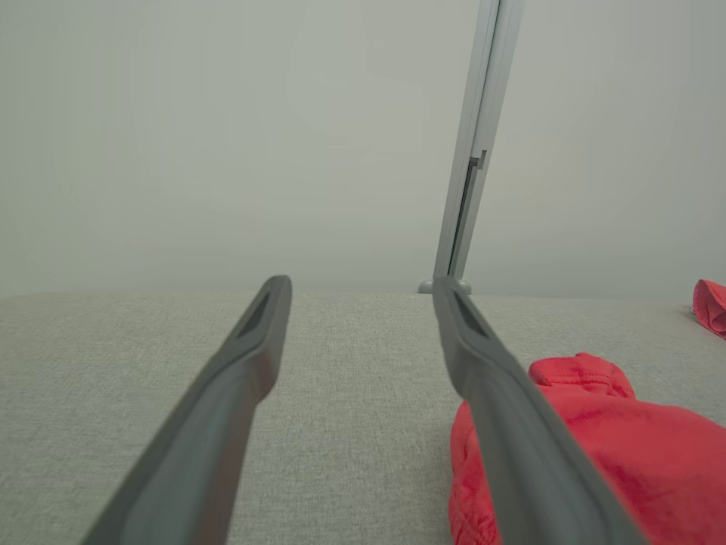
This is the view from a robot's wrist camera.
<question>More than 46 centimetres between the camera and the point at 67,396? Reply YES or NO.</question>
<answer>NO</answer>
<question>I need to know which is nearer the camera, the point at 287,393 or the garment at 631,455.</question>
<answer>The garment at 631,455 is nearer the lens.</answer>
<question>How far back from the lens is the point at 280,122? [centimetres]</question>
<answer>Close to 61.4 centimetres.</answer>
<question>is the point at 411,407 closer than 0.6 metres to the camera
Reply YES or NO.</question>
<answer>YES</answer>
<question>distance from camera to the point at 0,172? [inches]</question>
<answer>The depth is 25.0 inches.</answer>
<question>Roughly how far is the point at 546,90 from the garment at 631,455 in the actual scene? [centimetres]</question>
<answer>roughly 61.7 centimetres</answer>
